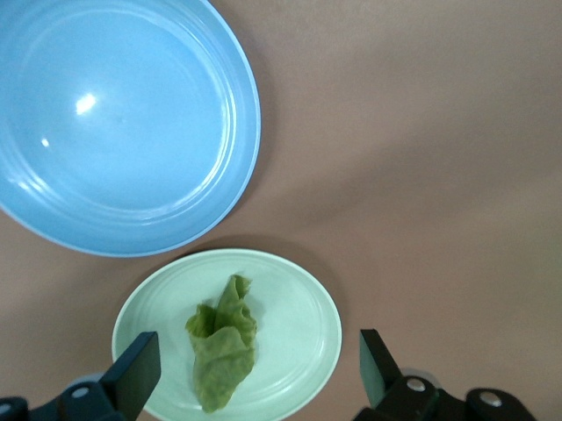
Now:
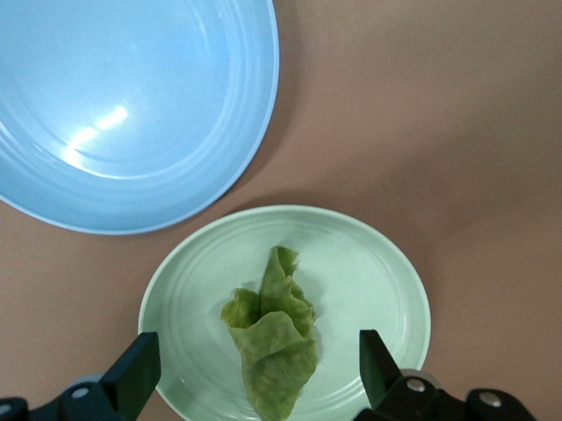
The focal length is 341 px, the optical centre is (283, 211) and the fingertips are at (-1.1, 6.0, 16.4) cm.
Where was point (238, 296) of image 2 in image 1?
[199, 310]
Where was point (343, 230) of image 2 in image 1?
[287, 269]
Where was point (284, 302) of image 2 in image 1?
[235, 318]
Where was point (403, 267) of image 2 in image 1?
[326, 301]
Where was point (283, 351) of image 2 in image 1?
[228, 355]
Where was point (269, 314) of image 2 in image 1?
[223, 328]
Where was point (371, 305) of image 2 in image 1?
[300, 325]
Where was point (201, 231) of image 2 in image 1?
[179, 262]
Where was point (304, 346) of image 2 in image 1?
[245, 352]
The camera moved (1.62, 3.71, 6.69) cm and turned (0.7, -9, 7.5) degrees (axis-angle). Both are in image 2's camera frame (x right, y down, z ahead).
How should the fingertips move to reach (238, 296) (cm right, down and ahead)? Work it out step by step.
Same point in image 1: (199, 310)
Lens distortion: small
Without the rotation = (199, 310) rotated by (-0.7, 9, -7.5) degrees = (267, 319)
Shift in x = 267 − 238 = 29 px
Pixels from centre = 267 − 283 = -16 px
Depth = (focal length × move right − pixels from centre × move ahead) ÷ shift = (341 × 1.62 − (-16) × 6.69) ÷ 29 = (552.42 − (-107.04)) ÷ 29 = 659.46 ÷ 29 = 22.7 cm
Right of the camera = (x − centre x) × depth ÷ focal length = (238 − 283) × 22.7 ÷ 341 = -3.0 cm
Down from the camera = (y − centre y) × depth ÷ focal length = (296 − 211) × 22.7 ÷ 341 = 5.7 cm
From the fingertips = (right, down, depth) − fingertips = (-3.0, 5.7, 22.7) − (-1.1, 6.0, 16.4) = (-1.9, -0.3, 6.3) cm
Between the fingers? no
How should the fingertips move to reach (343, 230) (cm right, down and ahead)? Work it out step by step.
Same point in image 1: (287, 269)
Lens distortion: small
Without the rotation = (287, 269) rotated by (-0.7, 9, -7.5) degrees = (349, 270)
Shift in y = 270 − 230 = 40 px
Pixels from centre = 270 − 211 = 59 px
Depth = (focal length × move down − pixels from centre × move ahead) ÷ shift = (341 × 3.71 − 59 × 6.69) ÷ 40 = (1265.11 − 394.71) ÷ 40 = 870.4 ÷ 40 = 21.8 cm
Right of the camera = (x − centre x) × depth ÷ focal length = (343 − 283) × 21.8 ÷ 341 = 3.8 cm
Down from the camera = (y − centre y) × depth ÷ focal length = (230 − 211) × 21.8 ÷ 341 = 1.2 cm
From the fingertips = (right, down, depth) − fingertips = (3.8, 1.2, 21.8) − (-1.1, 6.0, 16.4) = (4.9, -4.8, 5.4) cm
Between the fingers? no
